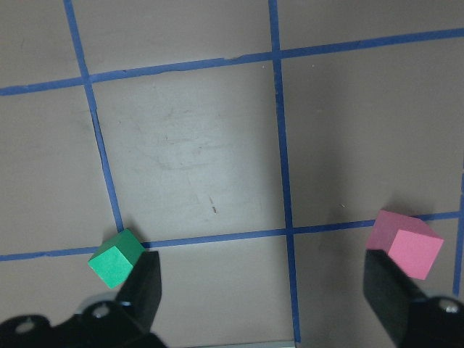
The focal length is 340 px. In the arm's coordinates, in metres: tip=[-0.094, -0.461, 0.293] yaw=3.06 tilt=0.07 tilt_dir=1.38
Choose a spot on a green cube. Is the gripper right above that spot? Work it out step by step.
Green cube: at (114, 259)
Going straight down, the gripper lands at: (252, 140)
Gap right in the image ≈ -0.181 m
Gap up in the image ≈ -0.143 m
Image right, in the arm's axes = (cos(yaw), sin(yaw)) = (cos(3.06), sin(3.06)) = (-0.997, 0.082)
Image up, in the arm's axes = (-sin(yaw), cos(yaw)) = (-0.082, -0.997)
Move = gap right × image right + gap up × image up = -0.181 × (-0.997, 0.082) + (-0.143) × (-0.082, -0.997) = (0.192, 0.128) m
Goal = tip + move = (-0.094, -0.461) + (0.192, 0.128) = (0.098, -0.333) m
Distance to move = √(0.192² + 0.128²) = 0.231 m
Lined up (within 0.02 m)? 0.231 ≥ 0.02, so no
